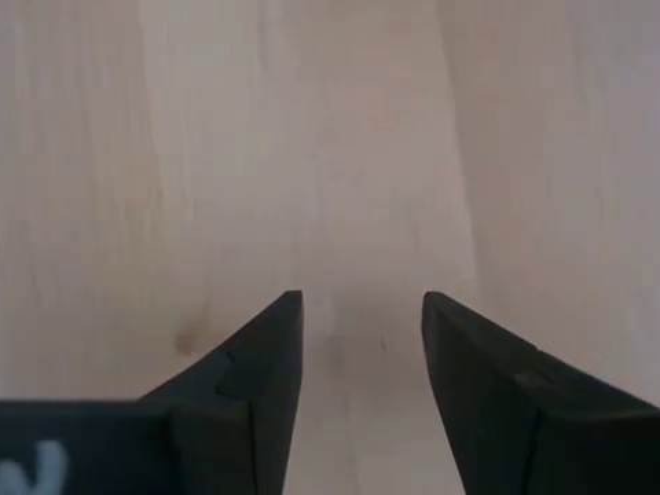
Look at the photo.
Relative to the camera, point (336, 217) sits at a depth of 0.135 m.
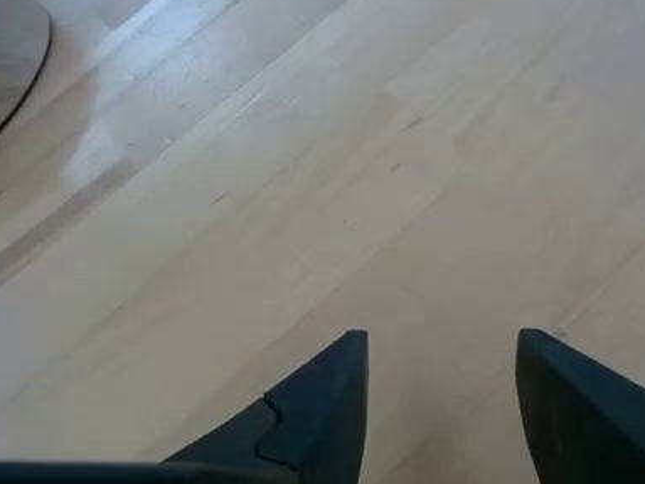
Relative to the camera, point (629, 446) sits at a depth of 0.062 m.
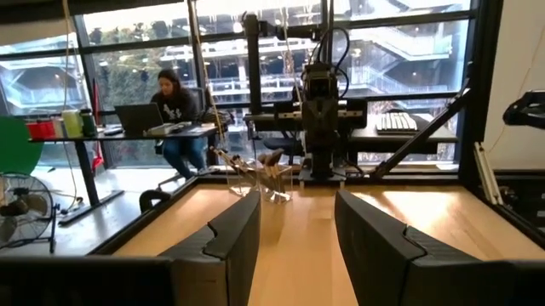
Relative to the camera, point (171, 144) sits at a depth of 2.330 m.
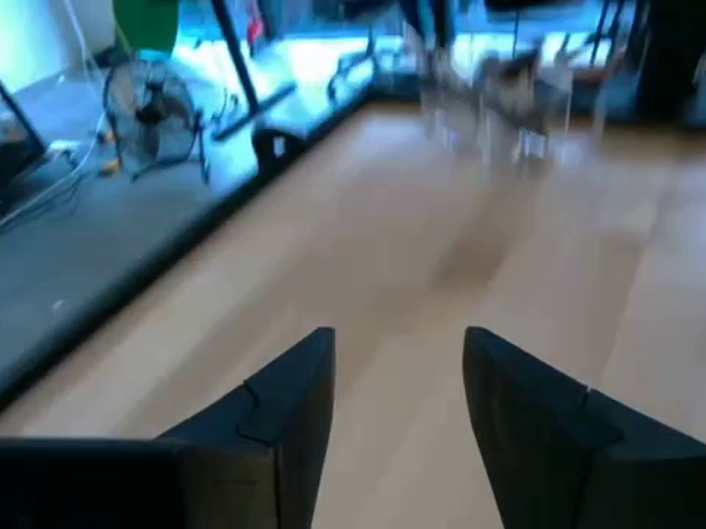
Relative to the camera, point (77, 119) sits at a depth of 3.281 m.
